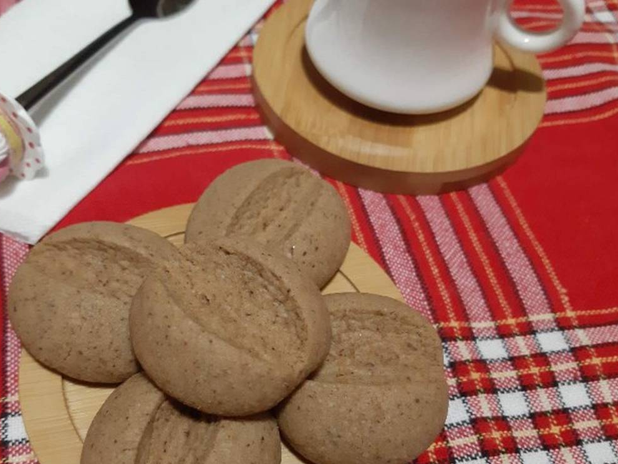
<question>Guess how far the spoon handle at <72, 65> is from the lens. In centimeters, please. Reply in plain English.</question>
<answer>Roughly 39.3 cm from the viewpoint.</answer>
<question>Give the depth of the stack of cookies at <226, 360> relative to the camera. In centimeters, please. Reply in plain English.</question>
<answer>25.4 cm.</answer>
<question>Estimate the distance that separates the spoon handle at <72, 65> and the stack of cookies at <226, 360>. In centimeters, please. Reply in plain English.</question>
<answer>About 20.1 cm.</answer>
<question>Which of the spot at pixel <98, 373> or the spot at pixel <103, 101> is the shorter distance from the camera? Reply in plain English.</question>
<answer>The spot at pixel <98, 373> sits closer.</answer>
